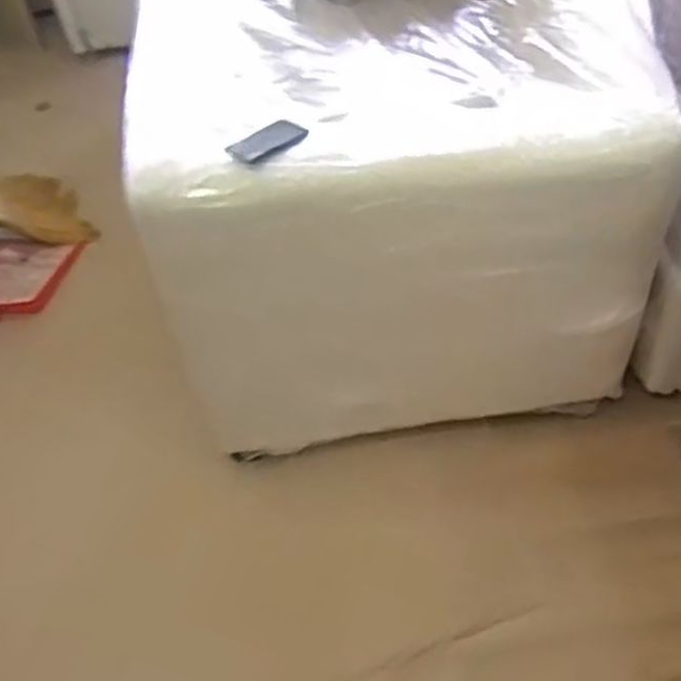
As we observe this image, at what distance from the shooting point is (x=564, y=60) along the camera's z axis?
130.2 cm

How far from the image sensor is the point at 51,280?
2226 millimetres

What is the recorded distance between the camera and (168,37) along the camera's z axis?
63.09 inches

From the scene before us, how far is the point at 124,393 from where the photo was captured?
1837 mm

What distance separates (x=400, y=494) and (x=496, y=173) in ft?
2.308

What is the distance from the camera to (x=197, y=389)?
168.0cm

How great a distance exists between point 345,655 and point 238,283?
70.2cm

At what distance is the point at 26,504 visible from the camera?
1.794 metres

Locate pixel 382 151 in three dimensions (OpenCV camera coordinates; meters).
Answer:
(0.067, -0.288, 1.268)

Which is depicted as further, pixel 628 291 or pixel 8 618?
pixel 8 618

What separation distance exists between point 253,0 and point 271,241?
2.014 feet

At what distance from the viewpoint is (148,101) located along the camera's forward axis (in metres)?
1.445

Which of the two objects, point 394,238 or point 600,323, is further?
point 600,323

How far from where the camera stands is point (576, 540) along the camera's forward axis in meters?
1.546

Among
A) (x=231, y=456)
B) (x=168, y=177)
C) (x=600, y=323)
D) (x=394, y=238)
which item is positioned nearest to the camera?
(x=168, y=177)

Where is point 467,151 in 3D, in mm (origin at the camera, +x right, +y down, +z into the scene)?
(191, -280, 1221)

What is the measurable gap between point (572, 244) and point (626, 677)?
30.29 inches

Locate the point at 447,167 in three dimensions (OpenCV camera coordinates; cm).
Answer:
(16.8, -26.5, 126.8)

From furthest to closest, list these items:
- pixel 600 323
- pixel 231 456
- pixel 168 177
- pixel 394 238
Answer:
pixel 231 456, pixel 600 323, pixel 394 238, pixel 168 177

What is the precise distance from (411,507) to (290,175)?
729mm

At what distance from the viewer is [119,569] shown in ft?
5.503

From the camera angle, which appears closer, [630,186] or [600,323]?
[630,186]

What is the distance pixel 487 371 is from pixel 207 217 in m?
0.669
